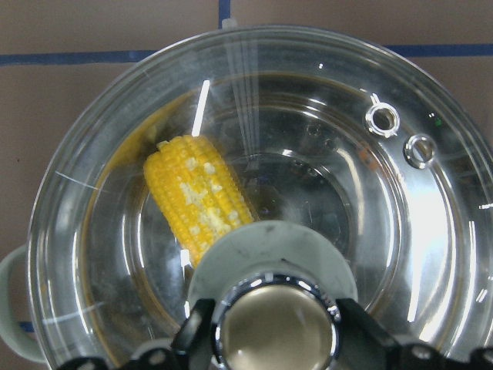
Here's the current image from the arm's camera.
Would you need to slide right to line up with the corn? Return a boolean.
false
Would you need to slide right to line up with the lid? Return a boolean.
true
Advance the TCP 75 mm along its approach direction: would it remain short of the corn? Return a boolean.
false
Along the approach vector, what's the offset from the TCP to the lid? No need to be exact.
approx. 96 mm
